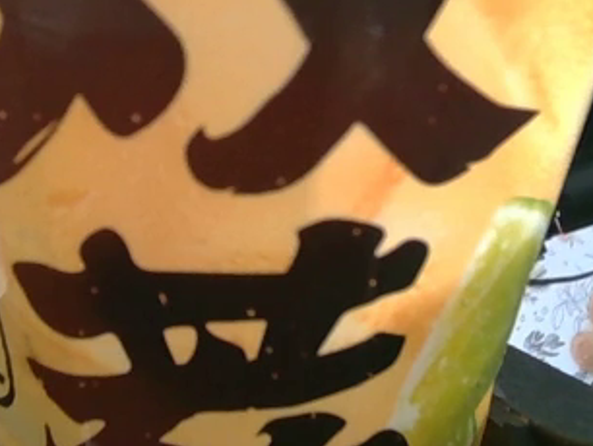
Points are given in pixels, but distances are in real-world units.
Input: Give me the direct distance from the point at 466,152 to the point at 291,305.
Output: The distance is about 19 mm.
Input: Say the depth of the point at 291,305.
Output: Its depth is about 66 mm.
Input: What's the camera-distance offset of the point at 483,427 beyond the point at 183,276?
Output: Something like 25 mm.
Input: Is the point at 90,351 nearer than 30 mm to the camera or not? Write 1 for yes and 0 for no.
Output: 0
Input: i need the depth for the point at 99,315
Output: Somewhere near 67 mm.
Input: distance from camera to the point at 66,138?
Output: Approximately 57 mm.
